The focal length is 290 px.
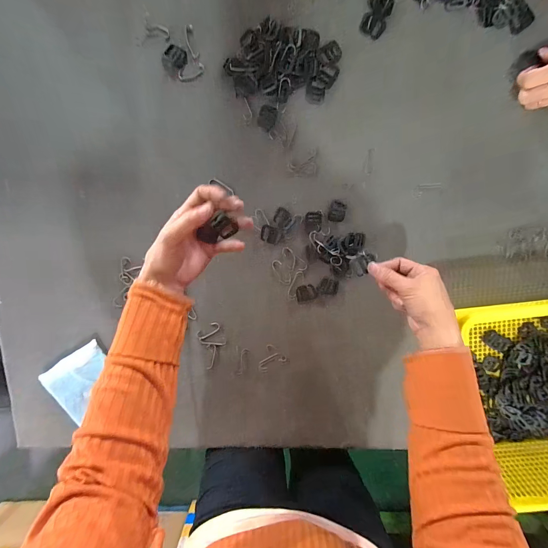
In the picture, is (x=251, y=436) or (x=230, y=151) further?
(x=251, y=436)

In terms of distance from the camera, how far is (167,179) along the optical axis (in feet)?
1.443

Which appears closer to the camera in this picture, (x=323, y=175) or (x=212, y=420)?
(x=323, y=175)

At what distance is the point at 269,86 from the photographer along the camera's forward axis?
0.405 metres

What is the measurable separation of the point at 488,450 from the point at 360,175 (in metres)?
0.358

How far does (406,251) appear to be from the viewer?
0.445 meters

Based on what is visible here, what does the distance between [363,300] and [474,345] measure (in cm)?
20.6

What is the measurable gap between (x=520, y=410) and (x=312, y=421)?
0.352 m

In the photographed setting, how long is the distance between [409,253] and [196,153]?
360mm

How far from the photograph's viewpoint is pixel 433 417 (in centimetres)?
29.7

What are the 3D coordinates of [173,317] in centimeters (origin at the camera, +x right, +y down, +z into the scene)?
(-11.1, 4.8, 31.6)

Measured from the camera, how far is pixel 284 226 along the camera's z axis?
438mm

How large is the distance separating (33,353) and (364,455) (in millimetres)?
676

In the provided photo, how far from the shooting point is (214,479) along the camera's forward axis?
1.606ft

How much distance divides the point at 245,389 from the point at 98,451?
272mm

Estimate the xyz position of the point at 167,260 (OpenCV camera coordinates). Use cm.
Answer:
(-11.4, -1.4, 30.7)

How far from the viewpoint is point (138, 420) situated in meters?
0.270

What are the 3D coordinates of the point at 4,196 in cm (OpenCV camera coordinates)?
(-40.5, -11.6, 43.0)

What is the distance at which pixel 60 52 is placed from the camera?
1.341 ft

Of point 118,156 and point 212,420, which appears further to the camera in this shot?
point 212,420

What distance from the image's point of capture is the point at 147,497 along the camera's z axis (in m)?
0.259
